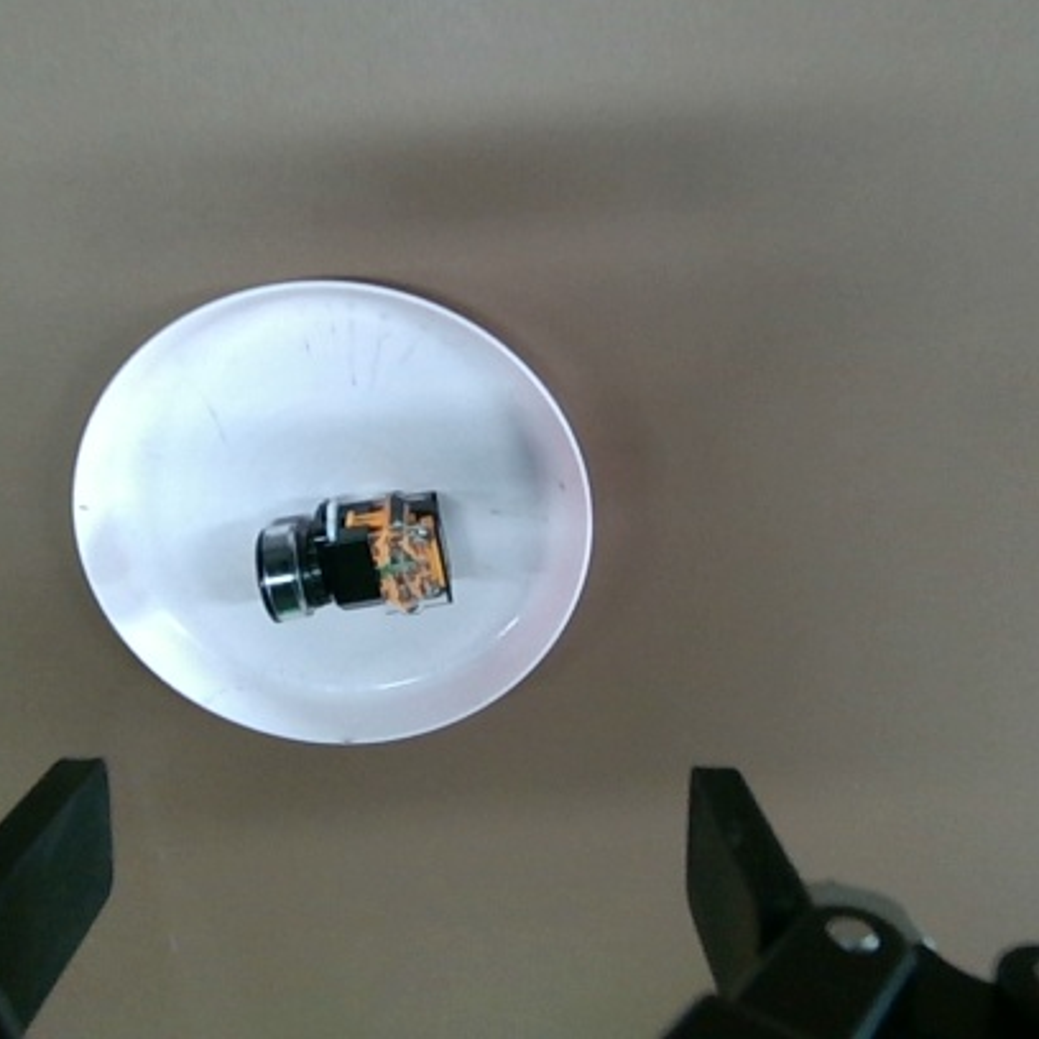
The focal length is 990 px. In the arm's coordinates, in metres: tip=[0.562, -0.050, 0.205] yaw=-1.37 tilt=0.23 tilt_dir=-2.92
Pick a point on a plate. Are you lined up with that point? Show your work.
Plate: pixel (294, 394)
Spot straight below the gripper: (433, 408)
Offset right in the image: about -0.049 m
Offset up in the image: about 0.005 m
Image right, in the arm's axes = (cos(yaw), sin(yaw)) = (cos(-1.37), sin(-1.37)) = (0.199, -0.980)
Image up, in the arm's axes = (-sin(yaw), cos(yaw)) = (0.980, 0.199)
Move = offset right * image right + offset up * image up = -0.049 * (0.199, -0.980) + 0.005 * (0.980, 0.199) = (-0.005, 0.049) m
Target = tip + move = (0.562, -0.050) + (-0.005, 0.049) = (0.557, -0.001) m
Length of the move = sqrt((-0.005)^2 + 0.049^2) = 0.049 m
Lined up (within 0.02 m)? 0.049 >= 0.02, so no
